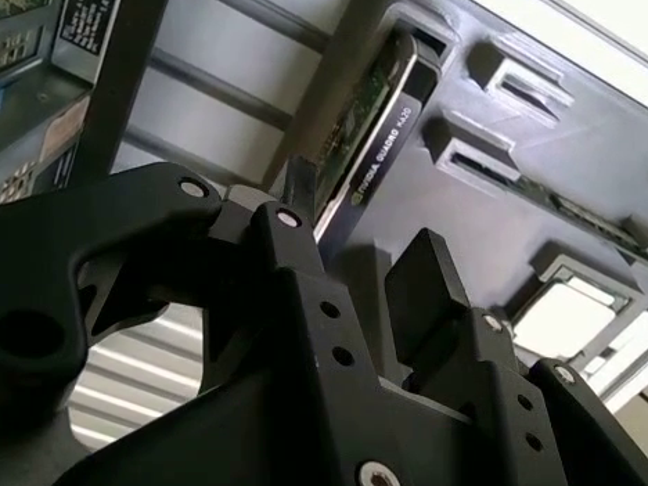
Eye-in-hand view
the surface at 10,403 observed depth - 6.2 cm.
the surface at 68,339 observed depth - 6.6 cm.
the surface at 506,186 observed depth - 23.4 cm.
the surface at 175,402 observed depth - 35.2 cm.
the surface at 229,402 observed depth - 7.3 cm.
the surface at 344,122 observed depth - 19.9 cm.
